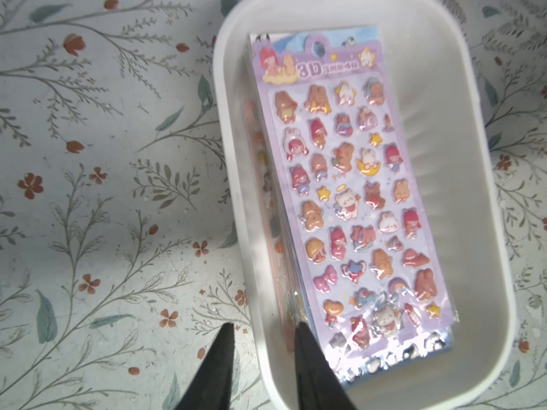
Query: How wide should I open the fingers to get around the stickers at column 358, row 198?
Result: roughly 9.5 cm
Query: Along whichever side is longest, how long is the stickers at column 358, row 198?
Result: About 20.8 cm.
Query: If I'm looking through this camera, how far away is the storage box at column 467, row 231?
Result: I'd say 15.6 cm.
